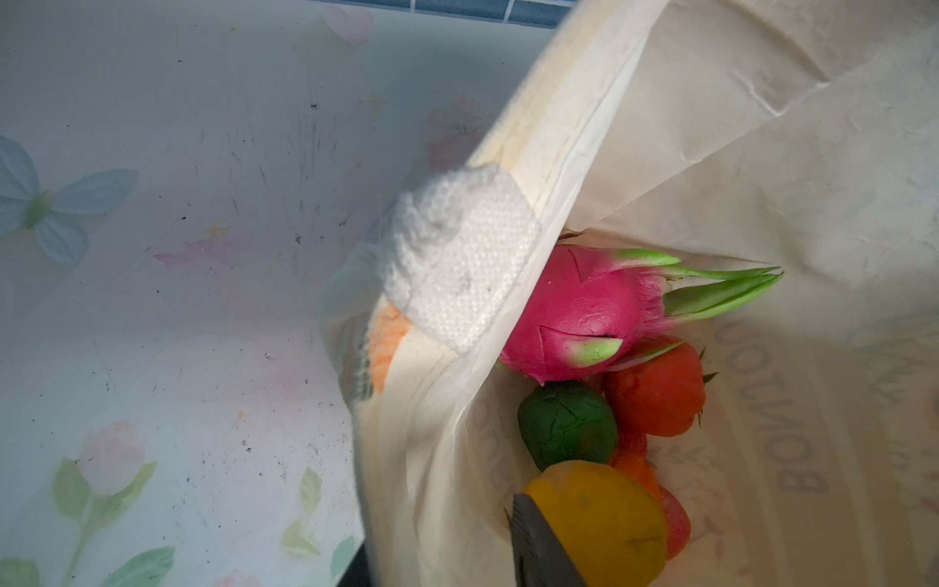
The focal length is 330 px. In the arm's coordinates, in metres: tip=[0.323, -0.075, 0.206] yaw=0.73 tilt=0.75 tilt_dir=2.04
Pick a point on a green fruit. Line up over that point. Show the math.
Green fruit: at (565, 414)
Going straight down, the gripper lands at: (400, 443)
Gap right in the picture ≈ 0.088 m
Gap up in the picture ≈ 0.023 m
Picture right, in the arm's axes = (cos(yaw), sin(yaw)) = (cos(0.73), sin(0.73)) = (0.745, 0.667)
Picture up, in the arm's axes = (-sin(yaw), cos(yaw)) = (-0.667, 0.745)
Move = gap right × picture right + gap up × picture up = 0.088 × (0.745, 0.667) + 0.023 × (-0.667, 0.745) = (0.050, 0.076) m
New position = tip + move = (0.323, -0.075) + (0.050, 0.076) = (0.373, 0.001) m
Distance to move = √(0.050² + 0.076²) = 0.091 m
Lined up before the move (within 0.02 m)? 0.091 ≥ 0.02, so no
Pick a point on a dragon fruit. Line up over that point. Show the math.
Dragon fruit: at (604, 300)
Going straight down, the gripper lands at: (400, 443)
Gap right in the picture ≈ 0.094 m
Gap up in the picture ≈ 0.078 m
Picture right, in the arm's axes = (cos(yaw), sin(yaw)) = (cos(0.73), sin(0.73)) = (0.745, 0.667)
Picture up, in the arm's axes = (-sin(yaw), cos(yaw)) = (-0.667, 0.745)
Move = gap right × picture right + gap up × picture up = 0.094 × (0.745, 0.667) + 0.078 × (-0.667, 0.745) = (0.018, 0.121) m
New position = tip + move = (0.323, -0.075) + (0.018, 0.121) = (0.341, 0.046) m
Distance to move = √(0.018² + 0.121²) = 0.122 m
Lined up before the move (within 0.02 m)? 0.122 ≥ 0.02, so no
